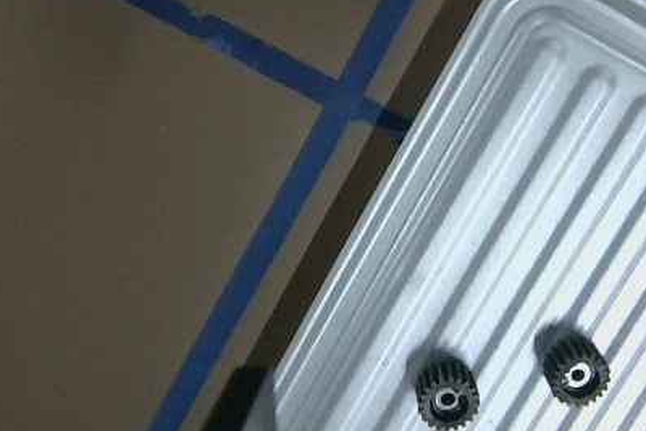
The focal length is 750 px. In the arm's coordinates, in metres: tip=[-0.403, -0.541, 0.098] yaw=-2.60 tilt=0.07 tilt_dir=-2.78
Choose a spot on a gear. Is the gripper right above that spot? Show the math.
Gear: pixel (448, 391)
Going straight down, the gripper lands at: (446, 245)
Error right in the picture ≈ -0.002 m
Error up in the picture ≈ -0.049 m
Picture right, in the arm's axes = (cos(yaw), sin(yaw)) = (cos(-2.60), sin(-2.60)) = (-0.857, -0.516)
Picture up, in the arm's axes = (-sin(yaw), cos(yaw)) = (0.516, -0.857)
Move = error right × picture right + error up × picture up = -0.002 × (-0.857, -0.516) + (-0.049) × (0.516, -0.857) = (-0.024, 0.043) m
New position = tip + move = (-0.403, -0.541) + (-0.024, 0.043) = (-0.427, -0.498) m
Distance to move = √((-0.024)² + 0.043²) = 0.049 m
Lined up (within 0.02 m)? 0.049 ≥ 0.02, so no
